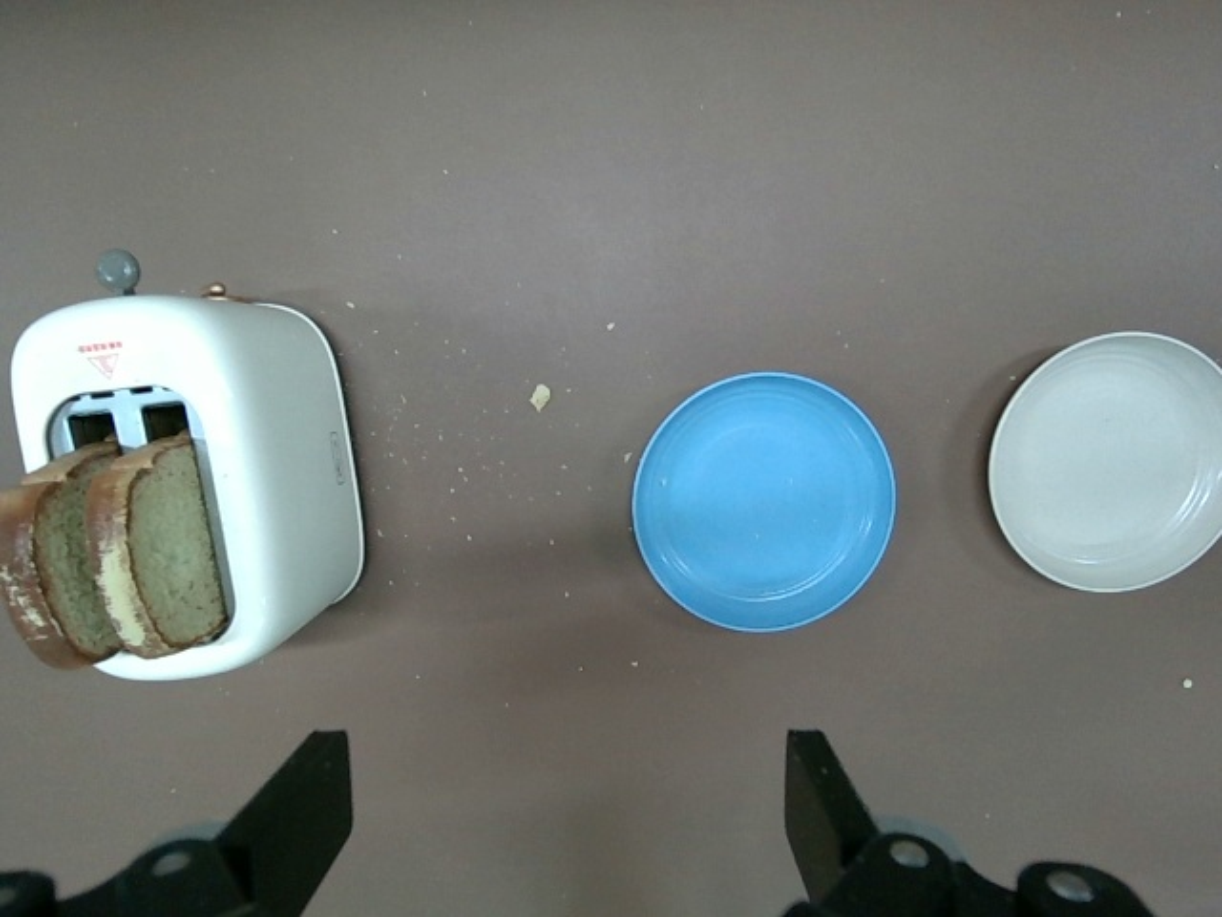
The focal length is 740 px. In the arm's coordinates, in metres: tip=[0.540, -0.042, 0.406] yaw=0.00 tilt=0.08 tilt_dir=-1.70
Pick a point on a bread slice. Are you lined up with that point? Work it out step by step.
Bread slice: pixel (146, 516)
Spot straight below the gripper: (609, 457)
Error right in the image ~ -0.225 m
Error up in the image ~ 0.008 m (measured parallel to the ground, though from here the point appears below the landing spot)
Image right, in the arm's axes = (cos(yaw), sin(yaw)) = (cos(0.00), sin(0.00)) = (1.000, 0.000)
Image up, in the arm's axes = (-sin(yaw), cos(yaw)) = (0.000, 1.000)
Move = error right * image right + error up * image up = -0.225 * (1.000, 0.000) + 0.008 * (0.000, 1.000) = (-0.225, 0.008) m
New position = tip + move = (0.540, -0.042) + (-0.225, 0.008) = (0.315, -0.034) m
Distance to move = sqrt((-0.225)**2 + 0.008**2) = 0.225 m
Lined up (within 0.02 m)? 0.225 >= 0.02, so no
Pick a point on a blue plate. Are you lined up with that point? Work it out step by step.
Blue plate: pixel (766, 478)
Spot straight below the gripper: (609, 457)
Error right in the image ~ 0.120 m
Error up in the image ~ -0.017 m
Image right, in the arm's axes = (cos(yaw), sin(yaw)) = (cos(0.00), sin(0.00)) = (1.000, 0.000)
Image up, in the arm's axes = (-sin(yaw), cos(yaw)) = (0.000, 1.000)
Move = error right * image right + error up * image up = 0.120 * (1.000, 0.000) + (-0.017) * (0.000, 1.000) = (0.120, -0.017) m
New position = tip + move = (0.540, -0.042) + (0.120, -0.017) = (0.660, -0.059) m
Distance to move = sqrt(0.120**2 + (-0.017)**2) = 0.121 m
Lined up (within 0.02 m)? 0.121 >= 0.02, so no
